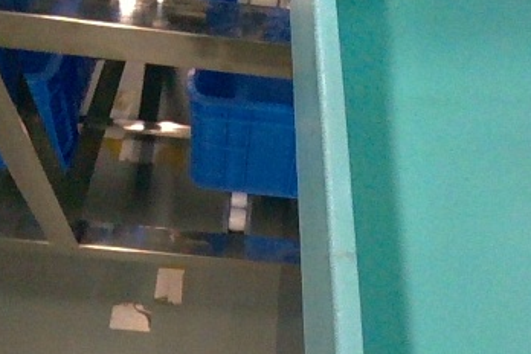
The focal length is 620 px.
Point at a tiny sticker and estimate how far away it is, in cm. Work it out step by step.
Position in the image: (130, 316)
Endpoints: (110, 317), (150, 317)
Apparent size = 150 - 110 = 40 px
Physical size ≈ 6.5 cm
Distance from the camera = focal length · physical size / apparent size = 620 · 6.5 / 40 = 100.8 cm
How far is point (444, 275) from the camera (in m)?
0.19
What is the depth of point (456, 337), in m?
0.18
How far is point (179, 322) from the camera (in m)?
1.04
